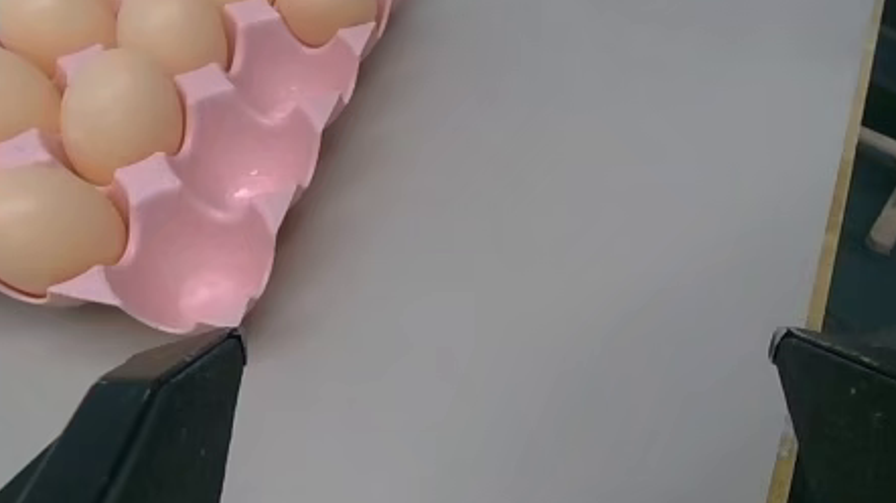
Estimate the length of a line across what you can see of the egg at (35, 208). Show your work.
Real size ~ 3.5 cm
Endpoints: (18, 169), (66, 279)
Apparent size = sqrt((66 - 18)**2 + (279 - 169)**2) = 120 px
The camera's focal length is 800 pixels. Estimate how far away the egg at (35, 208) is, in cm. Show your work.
Distance = focal length * real size / apparent size = 800 * 3.5 / 120 = 23.3 cm
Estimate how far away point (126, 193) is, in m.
0.242
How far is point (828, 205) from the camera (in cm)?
29.3
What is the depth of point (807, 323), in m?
0.258
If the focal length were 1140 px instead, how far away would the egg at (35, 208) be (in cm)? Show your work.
Distance = focal length * real size / apparent size = 1140 * 3.5 / 120 = 33.2 cm
